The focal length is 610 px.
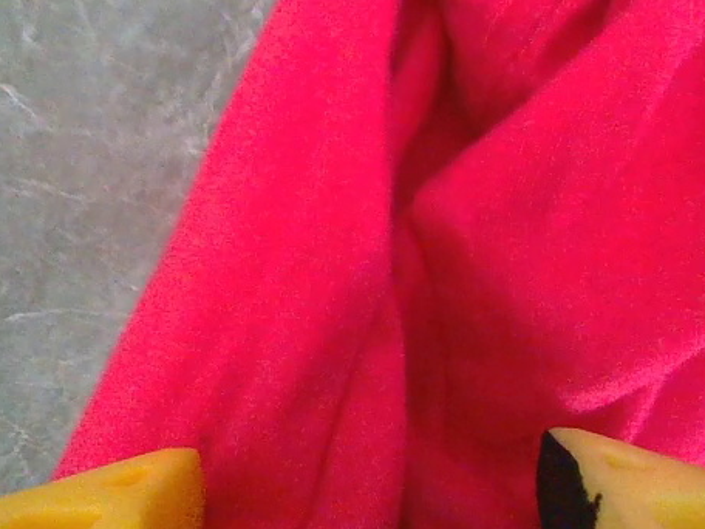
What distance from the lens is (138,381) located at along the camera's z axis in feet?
0.352

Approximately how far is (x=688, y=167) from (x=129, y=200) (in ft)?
0.366

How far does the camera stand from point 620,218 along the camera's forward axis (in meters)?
0.100

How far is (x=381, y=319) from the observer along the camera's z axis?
0.360 feet

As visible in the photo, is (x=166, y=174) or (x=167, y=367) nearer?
(x=167, y=367)

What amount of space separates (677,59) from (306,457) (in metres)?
0.091

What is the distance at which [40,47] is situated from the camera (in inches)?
5.24

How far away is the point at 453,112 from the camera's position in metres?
0.120

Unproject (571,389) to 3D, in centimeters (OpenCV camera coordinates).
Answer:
(3.5, 2.0, 9.8)

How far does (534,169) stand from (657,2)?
0.035 m

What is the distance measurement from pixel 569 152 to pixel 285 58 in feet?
0.172

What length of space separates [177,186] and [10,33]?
2.00 inches

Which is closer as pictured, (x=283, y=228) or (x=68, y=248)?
(x=283, y=228)

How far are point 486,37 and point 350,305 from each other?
0.177 feet

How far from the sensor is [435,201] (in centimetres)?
10.8

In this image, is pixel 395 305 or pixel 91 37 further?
pixel 91 37

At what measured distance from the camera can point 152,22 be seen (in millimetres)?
132

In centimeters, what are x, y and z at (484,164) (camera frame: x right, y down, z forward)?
(2.3, -1.7, 10.4)

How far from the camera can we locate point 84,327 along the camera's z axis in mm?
137

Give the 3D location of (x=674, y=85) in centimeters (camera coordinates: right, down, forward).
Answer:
(5.6, -3.1, 10.2)

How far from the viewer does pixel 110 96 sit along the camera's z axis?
0.437ft
